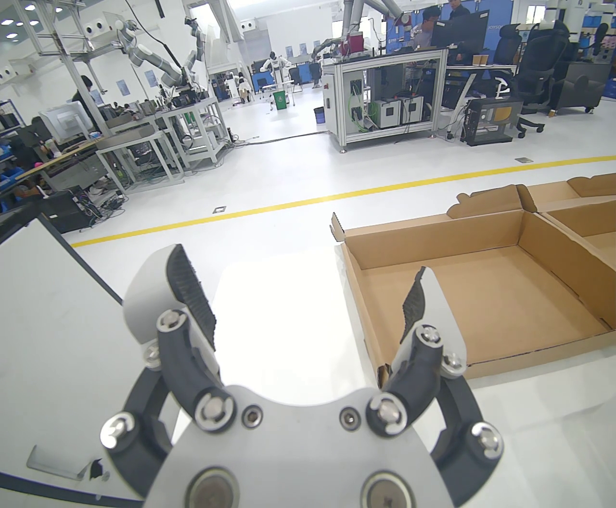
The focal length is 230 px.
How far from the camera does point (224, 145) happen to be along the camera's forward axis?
3674 mm

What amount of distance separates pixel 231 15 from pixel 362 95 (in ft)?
15.249

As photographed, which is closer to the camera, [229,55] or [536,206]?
[536,206]

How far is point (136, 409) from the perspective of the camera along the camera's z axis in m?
0.069

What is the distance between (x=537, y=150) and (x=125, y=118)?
5.175 meters

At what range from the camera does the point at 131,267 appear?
182.0 cm

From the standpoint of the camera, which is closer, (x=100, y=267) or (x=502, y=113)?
(x=100, y=267)

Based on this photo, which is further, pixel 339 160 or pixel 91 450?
pixel 339 160

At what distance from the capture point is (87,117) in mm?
3080

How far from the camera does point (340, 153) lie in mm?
2852

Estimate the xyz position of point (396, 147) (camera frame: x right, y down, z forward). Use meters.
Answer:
(1.150, -1.298, 2.690)

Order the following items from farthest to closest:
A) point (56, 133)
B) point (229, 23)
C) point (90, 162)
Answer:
1. point (229, 23)
2. point (90, 162)
3. point (56, 133)

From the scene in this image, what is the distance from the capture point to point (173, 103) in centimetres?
306.2

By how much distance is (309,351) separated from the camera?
32.3 centimetres

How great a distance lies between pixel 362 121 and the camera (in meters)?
2.810

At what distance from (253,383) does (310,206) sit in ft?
6.049

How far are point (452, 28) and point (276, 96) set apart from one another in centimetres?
429.5

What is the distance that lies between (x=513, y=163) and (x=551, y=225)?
2.488m

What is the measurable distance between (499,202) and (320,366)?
1.471 ft

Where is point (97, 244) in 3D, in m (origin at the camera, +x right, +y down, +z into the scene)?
(-2.042, -0.130, 2.221)

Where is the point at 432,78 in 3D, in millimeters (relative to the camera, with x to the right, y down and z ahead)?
(1583, -2142, 2605)

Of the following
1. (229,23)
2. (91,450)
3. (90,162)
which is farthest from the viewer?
(229,23)

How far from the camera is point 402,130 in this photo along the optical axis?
278.5 cm
